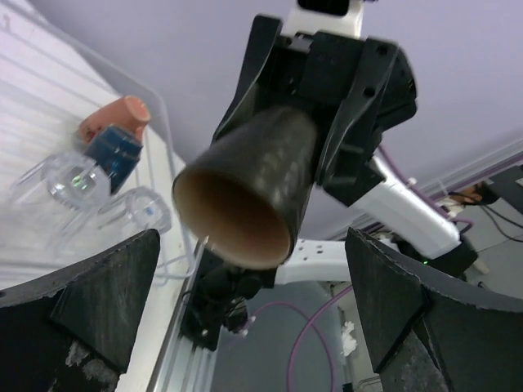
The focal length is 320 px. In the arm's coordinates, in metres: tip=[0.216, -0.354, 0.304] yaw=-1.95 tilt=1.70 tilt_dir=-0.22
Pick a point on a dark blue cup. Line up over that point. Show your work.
Dark blue cup: at (115, 149)
Going straight down, the gripper lands at: (249, 251)
Offset right in the picture ≈ -0.049 m
Offset up in the picture ≈ 0.263 m
Picture right, in the arm's axes = (cos(yaw), sin(yaw)) = (cos(-1.95), sin(-1.95)) = (-0.370, -0.929)
Picture up, in the arm's axes = (-sin(yaw), cos(yaw)) = (0.929, -0.370)
Move = offset right × picture right + offset up × picture up = -0.049 × (-0.370, -0.929) + 0.263 × (0.929, -0.370) = (0.262, -0.052) m
Goal = tip + move = (0.216, -0.354) + (0.262, -0.052) = (0.478, -0.406) m
Distance to move = √(0.262² + (-0.052)²) = 0.267 m
Lined up before the move (within 0.02 m)? 0.267 ≥ 0.02, so no
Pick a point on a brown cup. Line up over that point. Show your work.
Brown cup: at (127, 112)
Going straight down, the gripper lands at: (249, 251)
Offset right in the picture ≈ -0.068 m
Offset up in the picture ≈ 0.326 m
Picture right, in the arm's axes = (cos(yaw), sin(yaw)) = (cos(-1.95), sin(-1.95)) = (-0.370, -0.929)
Picture up, in the arm's axes = (-sin(yaw), cos(yaw)) = (0.929, -0.370)
Move = offset right × picture right + offset up × picture up = -0.068 × (-0.370, -0.929) + 0.326 × (0.929, -0.370) = (0.328, -0.057) m
Goal = tip + move = (0.216, -0.354) + (0.328, -0.057) = (0.544, -0.411) m
Distance to move = √(0.328² + (-0.057)²) = 0.333 m
Lined up before the move (within 0.02 m)? 0.333 ≥ 0.02, so no
